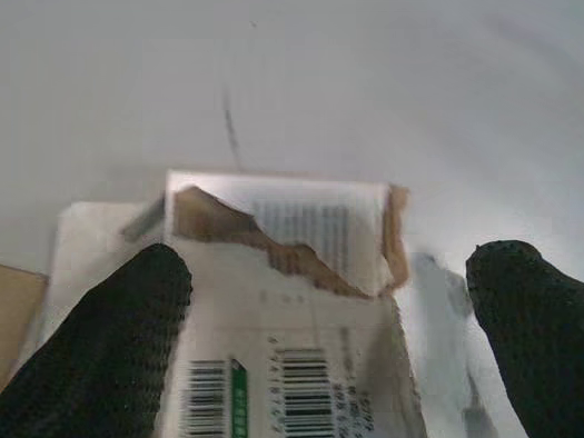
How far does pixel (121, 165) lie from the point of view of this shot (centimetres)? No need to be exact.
17 cm.
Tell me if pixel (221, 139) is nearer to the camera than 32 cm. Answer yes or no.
yes
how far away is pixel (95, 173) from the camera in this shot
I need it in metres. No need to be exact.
0.17 m from the camera.
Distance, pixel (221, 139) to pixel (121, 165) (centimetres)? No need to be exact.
I get 4 cm.
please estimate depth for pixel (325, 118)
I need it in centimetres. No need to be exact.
Roughly 20 cm.
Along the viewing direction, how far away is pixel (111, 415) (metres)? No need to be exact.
Approximately 0.07 m.
